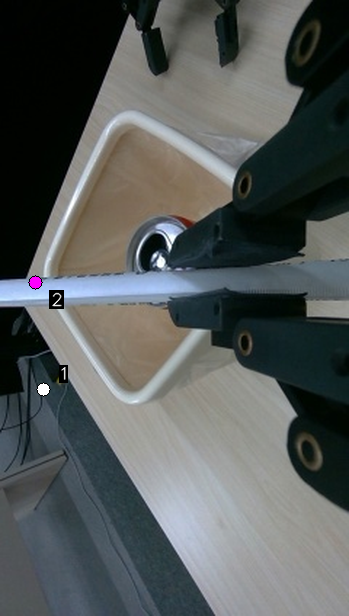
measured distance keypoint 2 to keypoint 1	71 inches
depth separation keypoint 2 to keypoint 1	63 inches
